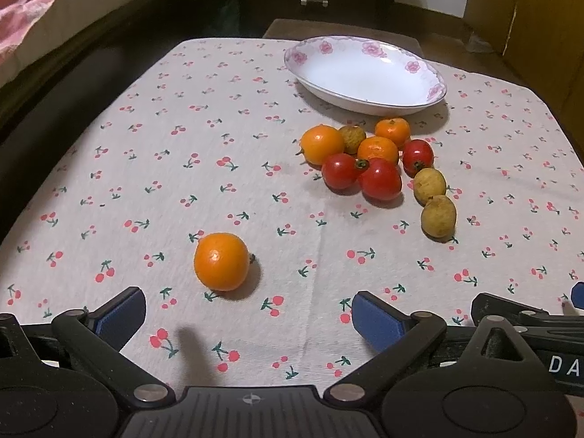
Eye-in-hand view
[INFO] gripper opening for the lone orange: 3 centimetres
